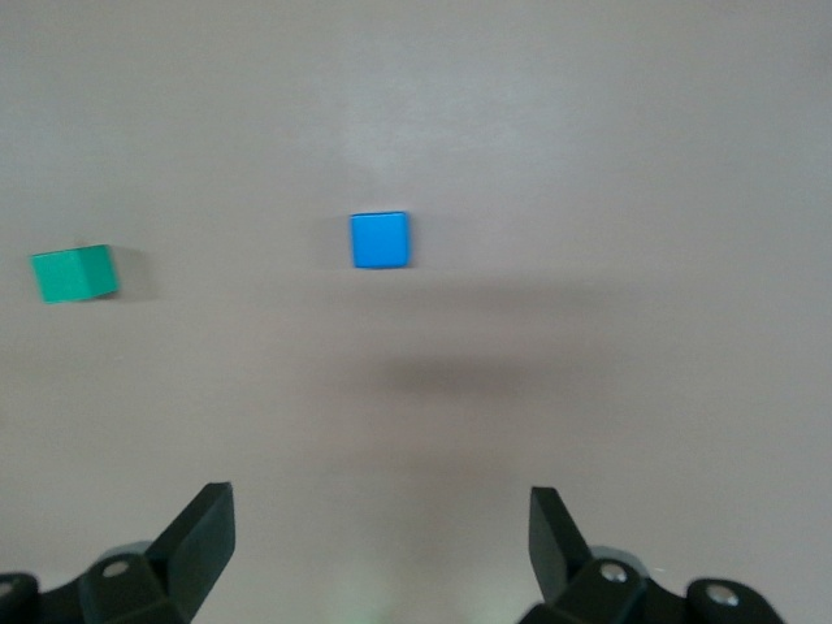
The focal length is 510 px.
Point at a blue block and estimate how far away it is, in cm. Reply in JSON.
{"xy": [380, 233], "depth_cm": 46.3}
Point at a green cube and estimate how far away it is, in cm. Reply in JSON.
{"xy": [70, 273], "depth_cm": 48.8}
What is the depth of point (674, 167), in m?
0.475
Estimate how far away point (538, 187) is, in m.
0.488
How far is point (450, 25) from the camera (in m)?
0.460
